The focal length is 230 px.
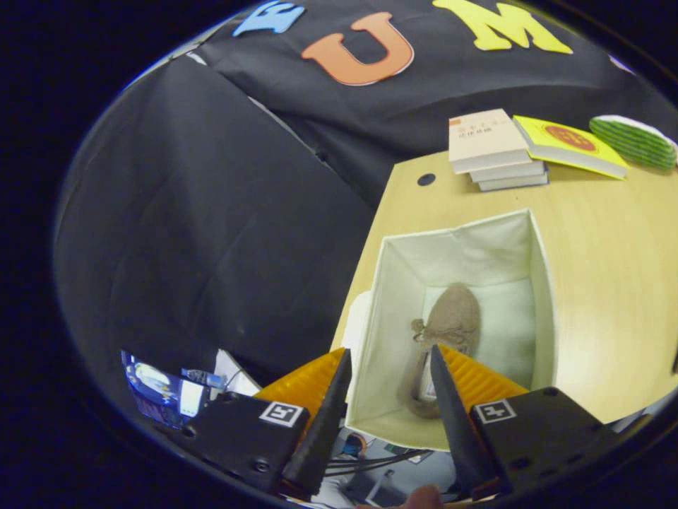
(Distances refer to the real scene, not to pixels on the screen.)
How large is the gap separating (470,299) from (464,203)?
11.71 inches

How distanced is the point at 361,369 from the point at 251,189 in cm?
74.5

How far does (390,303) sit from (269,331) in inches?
29.85

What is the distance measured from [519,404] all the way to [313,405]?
0.087 metres

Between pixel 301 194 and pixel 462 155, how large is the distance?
63.2 centimetres

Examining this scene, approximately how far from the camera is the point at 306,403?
3.17 inches

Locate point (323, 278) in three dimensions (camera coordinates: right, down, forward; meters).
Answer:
(-0.071, 0.117, 0.990)

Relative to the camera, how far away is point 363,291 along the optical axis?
0.506 meters

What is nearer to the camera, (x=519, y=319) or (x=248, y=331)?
(x=519, y=319)

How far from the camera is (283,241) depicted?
0.856 metres

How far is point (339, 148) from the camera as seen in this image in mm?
787

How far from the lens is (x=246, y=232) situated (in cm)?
76.6

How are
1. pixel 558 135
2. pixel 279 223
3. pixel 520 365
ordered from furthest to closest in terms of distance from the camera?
1. pixel 279 223
2. pixel 558 135
3. pixel 520 365

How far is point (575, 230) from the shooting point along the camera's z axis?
0.233m

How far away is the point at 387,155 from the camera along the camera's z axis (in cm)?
74.5

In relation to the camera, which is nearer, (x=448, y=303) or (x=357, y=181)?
(x=448, y=303)

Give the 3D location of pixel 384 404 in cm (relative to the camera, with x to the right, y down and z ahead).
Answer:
(4.3, 21.4, 21.9)

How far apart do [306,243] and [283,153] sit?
0.421 m

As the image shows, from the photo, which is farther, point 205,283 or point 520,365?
point 205,283

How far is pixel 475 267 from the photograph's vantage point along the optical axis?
10.82 inches

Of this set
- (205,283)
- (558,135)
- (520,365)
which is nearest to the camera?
(520,365)

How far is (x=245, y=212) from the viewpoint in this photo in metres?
0.748

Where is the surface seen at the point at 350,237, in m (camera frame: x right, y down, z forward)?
(0.052, -0.087, 1.040)
